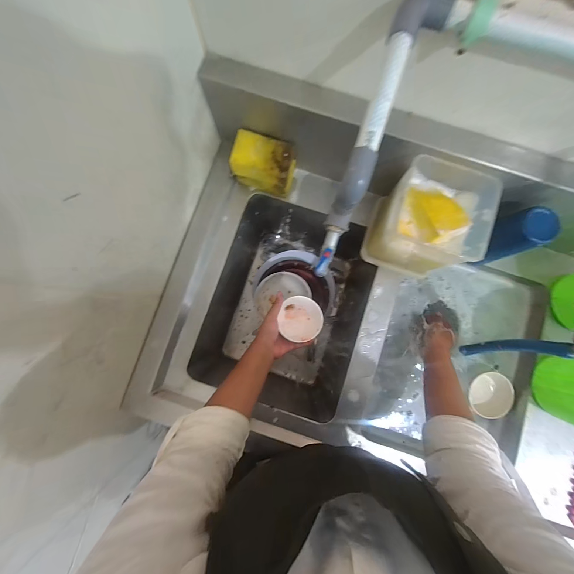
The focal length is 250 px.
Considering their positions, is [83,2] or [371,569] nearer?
[371,569]

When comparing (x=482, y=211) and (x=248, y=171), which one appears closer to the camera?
(x=482, y=211)

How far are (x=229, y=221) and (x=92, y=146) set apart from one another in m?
0.281

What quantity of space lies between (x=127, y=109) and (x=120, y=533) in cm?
41.6

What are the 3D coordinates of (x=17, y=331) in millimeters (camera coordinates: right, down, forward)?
(-258, 43, 243)

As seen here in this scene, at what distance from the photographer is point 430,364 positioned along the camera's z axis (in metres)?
0.485

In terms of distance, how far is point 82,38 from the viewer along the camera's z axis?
9.16 inches

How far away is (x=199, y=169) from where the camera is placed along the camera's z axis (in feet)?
1.582

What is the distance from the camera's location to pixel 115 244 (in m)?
0.327

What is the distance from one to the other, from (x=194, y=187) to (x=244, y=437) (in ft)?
1.467

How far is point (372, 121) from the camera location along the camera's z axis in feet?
0.814

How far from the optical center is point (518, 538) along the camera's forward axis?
0.238m

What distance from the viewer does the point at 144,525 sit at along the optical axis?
8.36 inches

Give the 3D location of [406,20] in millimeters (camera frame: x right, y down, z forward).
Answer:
(115, -256, 244)

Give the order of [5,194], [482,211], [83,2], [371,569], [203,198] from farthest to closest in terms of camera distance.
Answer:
[203,198] → [482,211] → [83,2] → [5,194] → [371,569]

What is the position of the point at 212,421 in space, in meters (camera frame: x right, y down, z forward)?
(-0.104, 0.187, 0.351)

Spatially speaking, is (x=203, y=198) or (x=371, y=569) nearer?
(x=371, y=569)

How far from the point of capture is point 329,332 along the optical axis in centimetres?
78.0

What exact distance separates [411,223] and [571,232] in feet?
1.373

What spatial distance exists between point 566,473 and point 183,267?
2.834 ft

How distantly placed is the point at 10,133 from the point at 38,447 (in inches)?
14.27

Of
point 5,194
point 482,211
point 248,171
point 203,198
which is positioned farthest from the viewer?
point 203,198

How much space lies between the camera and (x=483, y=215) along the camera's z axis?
398 millimetres
